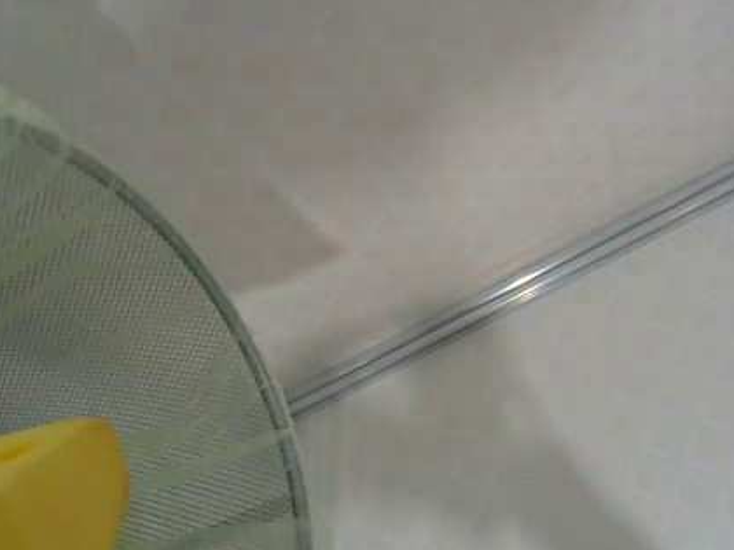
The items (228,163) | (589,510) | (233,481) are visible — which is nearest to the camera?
(233,481)

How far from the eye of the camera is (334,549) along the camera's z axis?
893mm

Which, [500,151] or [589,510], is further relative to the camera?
[589,510]

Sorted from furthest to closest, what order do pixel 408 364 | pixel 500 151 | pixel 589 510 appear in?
pixel 408 364, pixel 589 510, pixel 500 151

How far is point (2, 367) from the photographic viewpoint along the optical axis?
405 mm

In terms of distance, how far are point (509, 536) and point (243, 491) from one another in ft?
1.70

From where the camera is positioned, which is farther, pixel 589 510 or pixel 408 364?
pixel 408 364

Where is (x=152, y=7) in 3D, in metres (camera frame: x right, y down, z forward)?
(-0.138, -0.173, 0.448)

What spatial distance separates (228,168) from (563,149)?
0.34 meters

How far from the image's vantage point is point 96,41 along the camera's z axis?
0.46 metres

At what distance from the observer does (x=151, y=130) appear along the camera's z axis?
0.53m

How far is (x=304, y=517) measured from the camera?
0.36 m

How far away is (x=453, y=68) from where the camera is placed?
0.56 meters

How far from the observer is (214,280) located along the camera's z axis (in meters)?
0.40

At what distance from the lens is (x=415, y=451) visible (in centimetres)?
89.5

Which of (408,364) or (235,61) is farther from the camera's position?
(408,364)

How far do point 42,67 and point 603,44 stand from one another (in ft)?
1.44

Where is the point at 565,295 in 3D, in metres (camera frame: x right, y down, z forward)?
(0.262, 0.028, 0.884)

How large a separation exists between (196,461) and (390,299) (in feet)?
1.57

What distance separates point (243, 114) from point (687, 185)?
1.906 ft

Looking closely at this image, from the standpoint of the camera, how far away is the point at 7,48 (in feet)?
1.47

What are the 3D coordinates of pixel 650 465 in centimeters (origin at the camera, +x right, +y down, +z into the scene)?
(32.5, 21.8, 76.2)

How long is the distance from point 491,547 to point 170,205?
1.754 ft
